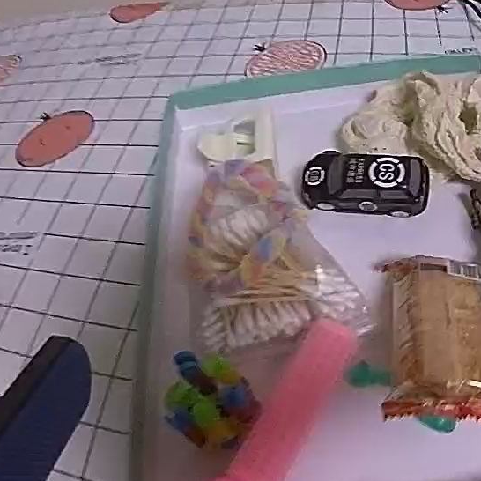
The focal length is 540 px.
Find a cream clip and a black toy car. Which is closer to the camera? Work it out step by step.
Cream clip: at (240, 139), depth ≈ 33.7 cm
Black toy car: at (368, 184), depth ≈ 29.2 cm
Comparison: 29.2 < 33.7
Closer: black toy car
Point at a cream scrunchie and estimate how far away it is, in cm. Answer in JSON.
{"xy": [432, 116], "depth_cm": 30.3}
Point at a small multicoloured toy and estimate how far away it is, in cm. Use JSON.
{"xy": [209, 403], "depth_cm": 20.5}
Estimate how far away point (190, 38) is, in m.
0.488
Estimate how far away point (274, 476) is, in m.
0.193
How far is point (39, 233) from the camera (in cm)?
33.5
